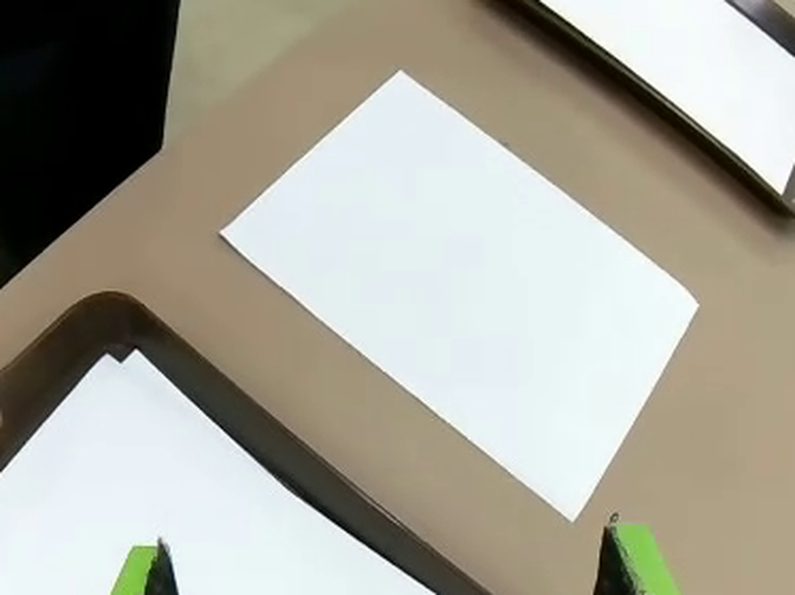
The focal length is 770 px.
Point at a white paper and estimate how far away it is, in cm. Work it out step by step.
Pixel: (526, 324)
Endpoints: (311, 151), (636, 412)
Size in the image = sqrt((636 - 311)^2 + (412 - 151)^2) = 417 px
Physical size ≈ 29.3 cm
Distance from the camera = focal length * physical size / size in the image = 770 * 29.3 / 417 = 54.1 cm
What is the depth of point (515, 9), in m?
0.644
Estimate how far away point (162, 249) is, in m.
0.489
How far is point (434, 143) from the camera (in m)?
0.564
